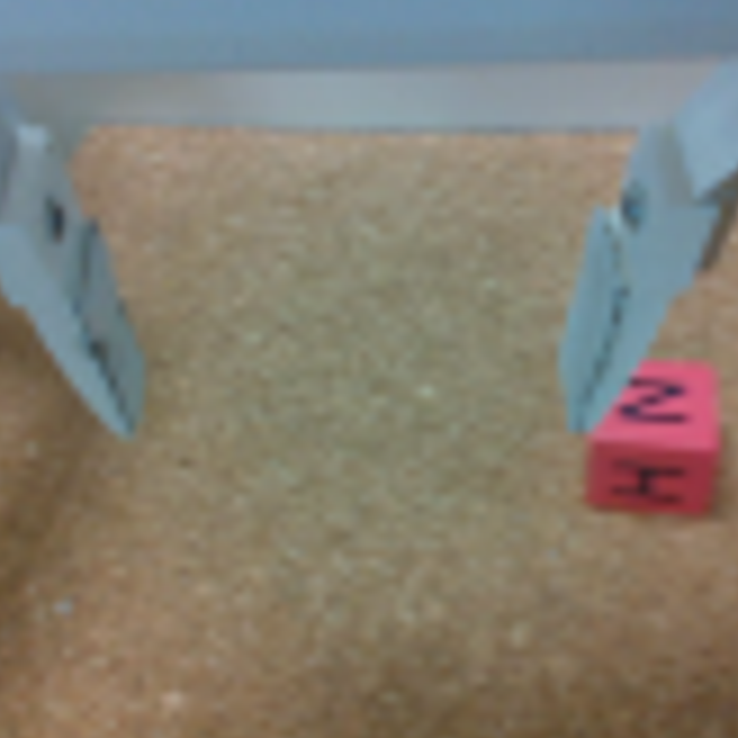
Q: What distance separates the point at 247,337 from the camera (centimeters)? Just the number.
A: 36.6
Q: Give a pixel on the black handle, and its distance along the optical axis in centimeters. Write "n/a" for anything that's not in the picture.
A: n/a
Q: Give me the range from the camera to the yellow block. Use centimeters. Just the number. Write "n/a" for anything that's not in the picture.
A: n/a
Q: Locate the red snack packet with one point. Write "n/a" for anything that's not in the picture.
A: n/a
Q: Tell me the distance from the viewpoint to the point at 256,220. Use centimeters. Just the number.
A: 41.1
